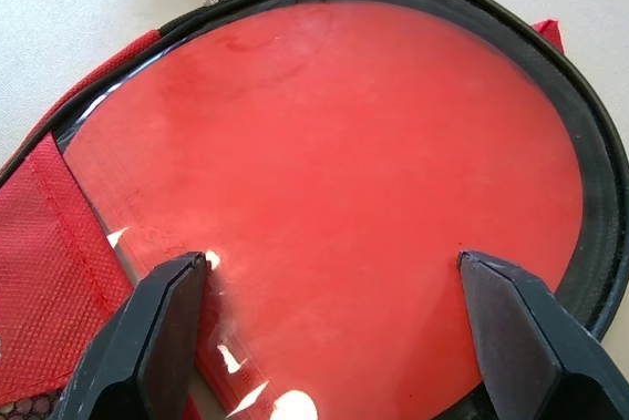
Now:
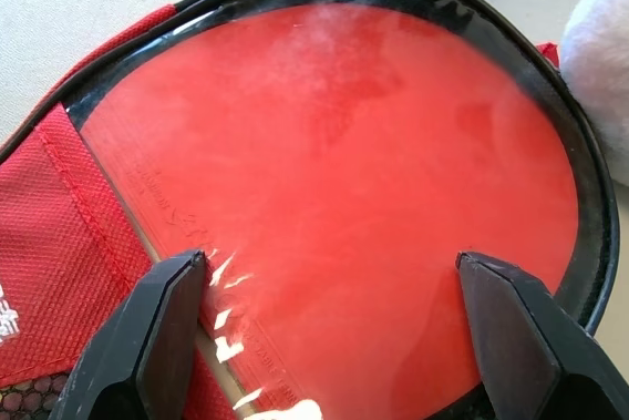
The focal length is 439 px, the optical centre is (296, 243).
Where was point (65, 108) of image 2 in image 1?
[54, 137]
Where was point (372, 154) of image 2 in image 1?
[356, 161]
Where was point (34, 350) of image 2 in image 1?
[15, 374]
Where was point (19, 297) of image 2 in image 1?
[1, 322]
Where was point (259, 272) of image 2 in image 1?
[236, 289]
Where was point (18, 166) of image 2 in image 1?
[12, 196]
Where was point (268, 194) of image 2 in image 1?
[247, 209]
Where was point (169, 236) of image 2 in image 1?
[149, 256]
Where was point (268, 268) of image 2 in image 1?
[245, 285]
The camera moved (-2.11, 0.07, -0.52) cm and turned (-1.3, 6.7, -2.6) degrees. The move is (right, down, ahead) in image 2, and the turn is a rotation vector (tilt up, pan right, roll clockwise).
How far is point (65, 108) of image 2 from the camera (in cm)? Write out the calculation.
Same point in image 1: (54, 137)
Lens distortion: small
Without the rotation = (54, 137) rotated by (1.3, -6.7, 2.6) degrees = (-14, 105)
Parallax in x = -14 - 65 = -79 px
Pixels from centre = -14 - 296 = -310 px
Depth = (focal length × move right - pixels from centre × move ahead) / parallax = (439 × (-2.11) - (-310) × (-0.52)) / (-79) = (-926.29 - 161.2) / (-79) = -1087.49 / (-79) = 13.8 cm
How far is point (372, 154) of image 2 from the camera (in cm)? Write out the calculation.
Same point in image 1: (356, 161)
Lens distortion: small
Without the rotation = (356, 161) rotated by (1.3, -6.7, 2.6) degrees = (308, 153)
Parallax in x = 308 - 372 = -64 px
Pixels from centre = 308 - 296 = 12 px
Depth = (focal length × move right - pixels from centre × move ahead) / parallax = (439 × (-2.11) - 12 × (-0.52)) / (-64) = (-926.29 - (-6.24)) / (-64) = -920.05 / (-64) = 14.4 cm
